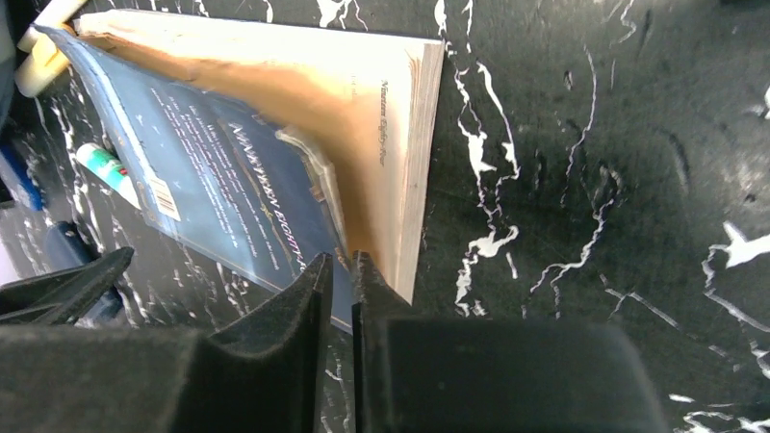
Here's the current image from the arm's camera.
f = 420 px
Q: In this picture, the yellow marker at pixel column 45, row 63 is left of the gripper or right?
A: Left.
Q: if the hand moves 8.3 centimetres straight ahead, does it still fall short of the yellow marker at pixel column 45, row 63
Reply YES or NO.
A: YES.
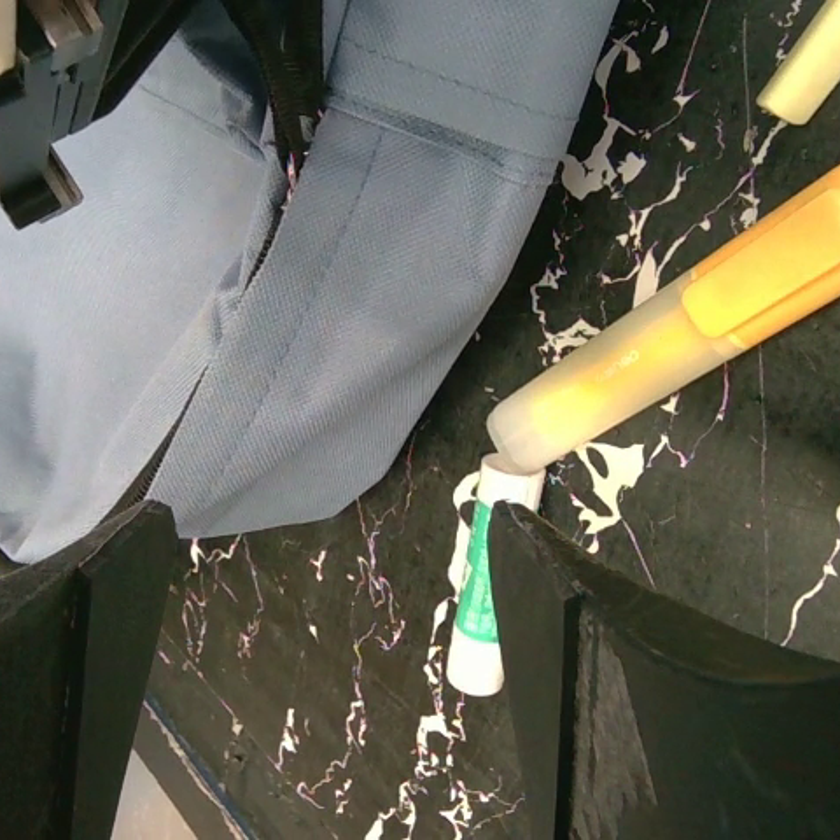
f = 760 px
Q: In this picture, the bag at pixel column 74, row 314 is left of the gripper or right?
A: Left.
Q: if the hand moves 11 centimetres straight ahead, does it still fall short of the bag
Reply YES or NO.
A: YES.
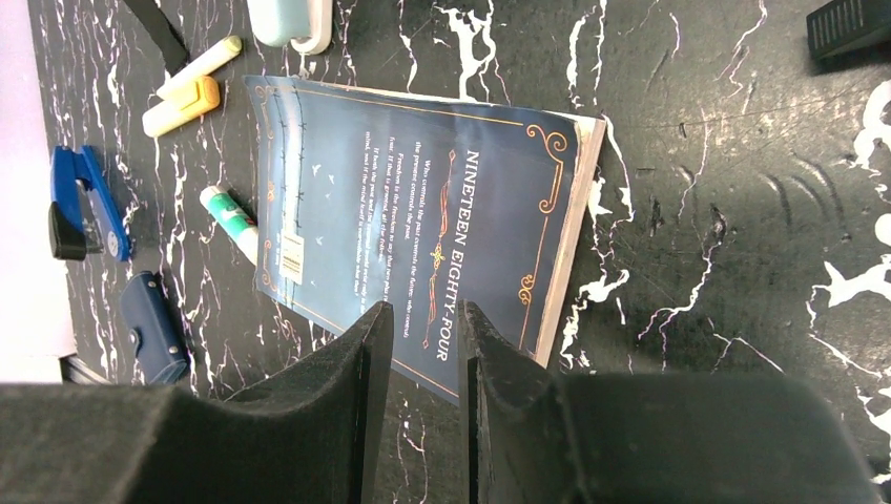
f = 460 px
Q: In this picture, the yellow marker at pixel column 193, row 99 is left of the gripper or right?
A: Left.
Q: if the hand moves 60 centimetres straight ahead, does it still fall short of the yellow marker at pixel column 193, row 99
Reply YES or NO.
A: NO.
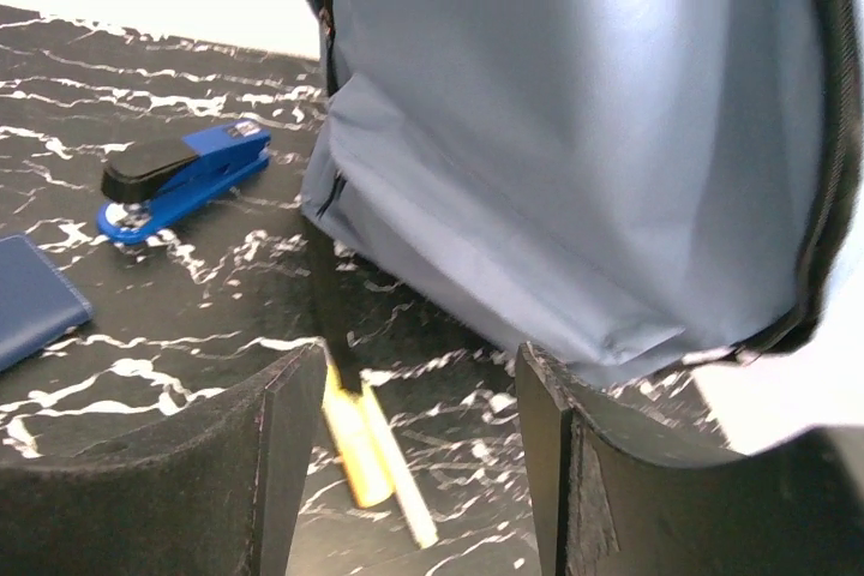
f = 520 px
Q: In this picture, the yellow marker at pixel column 343, row 414 is left of the gripper or right?
A: Left.
Q: if the hand moves 6 centimetres straight ahead, does it still fall short of the yellow marker at pixel column 343, row 414
Reply YES or NO.
A: YES.
